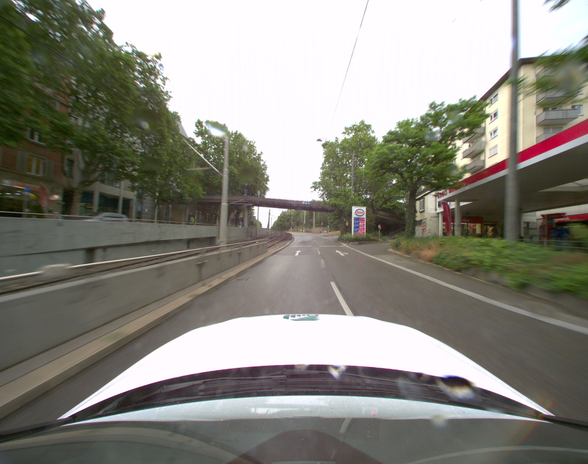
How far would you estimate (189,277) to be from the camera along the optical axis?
5591 millimetres

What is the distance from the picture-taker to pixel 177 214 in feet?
165

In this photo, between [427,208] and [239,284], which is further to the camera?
[427,208]

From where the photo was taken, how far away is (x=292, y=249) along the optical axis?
66.6 ft

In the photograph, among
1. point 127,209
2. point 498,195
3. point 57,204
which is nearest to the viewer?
point 498,195

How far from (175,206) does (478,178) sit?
53814 mm

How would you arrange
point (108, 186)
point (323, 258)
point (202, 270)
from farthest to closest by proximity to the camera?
point (108, 186) > point (323, 258) > point (202, 270)

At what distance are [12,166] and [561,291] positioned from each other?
3742 cm

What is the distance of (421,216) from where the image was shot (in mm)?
32844

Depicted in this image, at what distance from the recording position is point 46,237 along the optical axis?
959 cm

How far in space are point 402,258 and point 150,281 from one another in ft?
40.4

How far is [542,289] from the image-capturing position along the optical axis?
5.02 meters

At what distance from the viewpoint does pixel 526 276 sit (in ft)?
17.9

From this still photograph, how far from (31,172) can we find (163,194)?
1175 centimetres

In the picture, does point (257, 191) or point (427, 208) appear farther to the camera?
point (257, 191)

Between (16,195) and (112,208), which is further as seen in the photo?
(112,208)

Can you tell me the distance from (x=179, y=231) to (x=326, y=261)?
14265 millimetres

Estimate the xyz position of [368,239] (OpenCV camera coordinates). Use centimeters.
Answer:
(892, 111, 2771)

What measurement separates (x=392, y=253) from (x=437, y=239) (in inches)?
146

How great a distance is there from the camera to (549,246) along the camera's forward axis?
6.14 metres

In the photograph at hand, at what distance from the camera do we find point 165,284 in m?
4.68

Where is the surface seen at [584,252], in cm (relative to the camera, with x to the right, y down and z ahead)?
(681, 51, 524)

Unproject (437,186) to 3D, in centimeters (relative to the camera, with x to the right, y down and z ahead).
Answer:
(981, -308, 1553)
